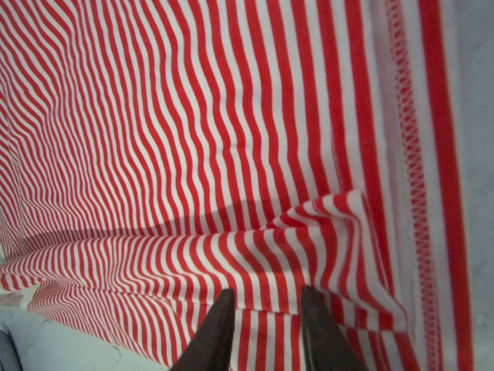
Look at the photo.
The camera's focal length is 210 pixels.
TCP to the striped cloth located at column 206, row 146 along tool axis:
0.051 m
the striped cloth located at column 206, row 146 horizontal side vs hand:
Left
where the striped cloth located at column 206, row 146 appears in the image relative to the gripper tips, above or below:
Above
